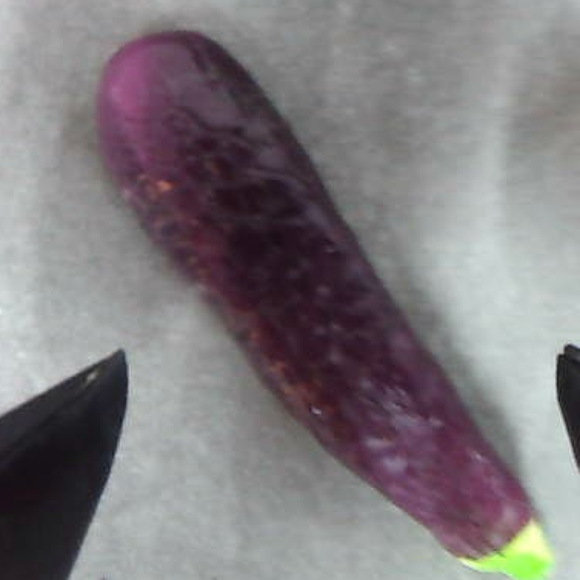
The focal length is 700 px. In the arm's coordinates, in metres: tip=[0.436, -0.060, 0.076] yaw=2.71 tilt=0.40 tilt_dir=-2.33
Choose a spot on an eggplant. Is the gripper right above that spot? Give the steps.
Eggplant: pixel (222, 186)
Spot straight below the gripper: (329, 349)
Gap right in the image ≈ -0.024 m
Gap up in the image ≈ 0.037 m
Image right, in the arm's axes = (cos(yaw), sin(yaw)) = (cos(2.71), sin(2.71)) = (-0.908, 0.418)
Image up, in the arm's axes = (-sin(yaw), cos(yaw)) = (-0.418, -0.908)
Move = gap right × image right + gap up × image up = -0.024 × (-0.908, 0.418) + 0.037 × (-0.418, -0.908) = (0.006, -0.044) m
Goal = tip + move = (0.436, -0.060) + (0.006, -0.044) = (0.442, -0.104) m
Length of the move = √(0.006² + (-0.044)²) = 0.044 m
Lined up (within 0.02 m)? 0.044 ≥ 0.02, so no
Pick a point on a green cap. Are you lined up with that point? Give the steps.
Green cap: pixel (523, 559)
Spot straight below the gripper: (329, 349)
Gap right in the image ≈ 0.052 m
Gap up in the image ≈ -0.059 m
Image right, in the arm's axes = (cos(yaw), sin(yaw)) = (cos(2.71), sin(2.71)) = (-0.908, 0.418)
Image up, in the arm's axes = (-sin(yaw), cos(yaw)) = (-0.418, -0.908)
Move = gap right × image right + gap up × image up = 0.052 × (-0.908, 0.418) + (-0.059) × (-0.418, -0.908) = (-0.023, 0.075) m
Goal = tip + move = (0.436, -0.060) + (-0.023, 0.075) = (0.413, 0.015) m
Length of the move = √((-0.023)² + 0.075²) = 0.078 m
Lined up (within 0.02 m)? 0.078 ≥ 0.02, so no
